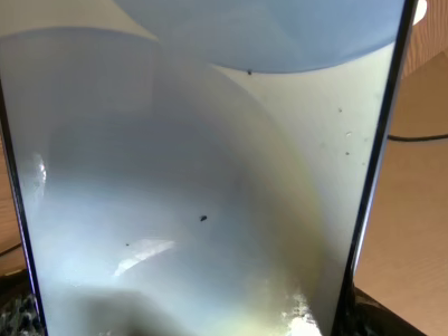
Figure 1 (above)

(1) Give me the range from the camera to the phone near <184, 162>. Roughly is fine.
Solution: 0.07 m
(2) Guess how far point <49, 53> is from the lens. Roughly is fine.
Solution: 0.06 m
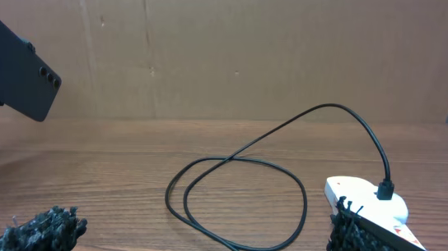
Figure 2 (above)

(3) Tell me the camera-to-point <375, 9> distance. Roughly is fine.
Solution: 0.54 m
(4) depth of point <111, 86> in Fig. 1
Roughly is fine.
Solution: 0.06 m
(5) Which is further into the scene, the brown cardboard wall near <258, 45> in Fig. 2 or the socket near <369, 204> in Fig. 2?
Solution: the brown cardboard wall
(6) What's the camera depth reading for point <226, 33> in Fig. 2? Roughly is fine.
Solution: 0.57 m
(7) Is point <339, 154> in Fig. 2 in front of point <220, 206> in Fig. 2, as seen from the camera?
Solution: no
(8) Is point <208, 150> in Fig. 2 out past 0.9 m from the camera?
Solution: no
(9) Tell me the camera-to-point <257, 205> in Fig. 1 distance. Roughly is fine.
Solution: 0.07 m
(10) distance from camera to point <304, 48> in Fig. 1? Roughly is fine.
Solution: 0.06 m
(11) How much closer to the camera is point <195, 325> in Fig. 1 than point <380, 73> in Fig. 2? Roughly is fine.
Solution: 0.51 m
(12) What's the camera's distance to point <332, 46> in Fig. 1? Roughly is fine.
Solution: 0.06 m
